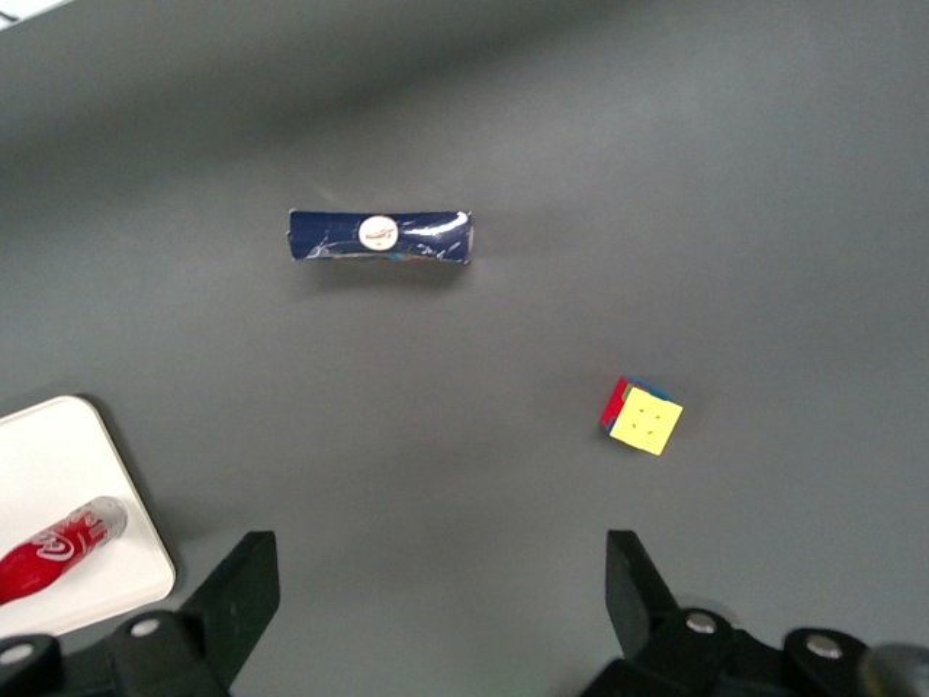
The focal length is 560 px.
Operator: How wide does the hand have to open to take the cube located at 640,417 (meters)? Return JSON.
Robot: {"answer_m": 0.070}
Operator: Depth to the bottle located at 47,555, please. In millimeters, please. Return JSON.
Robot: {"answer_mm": 550}
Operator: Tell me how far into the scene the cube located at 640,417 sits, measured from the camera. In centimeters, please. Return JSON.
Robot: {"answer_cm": 56.6}
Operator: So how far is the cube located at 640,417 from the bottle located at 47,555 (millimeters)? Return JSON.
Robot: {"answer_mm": 608}
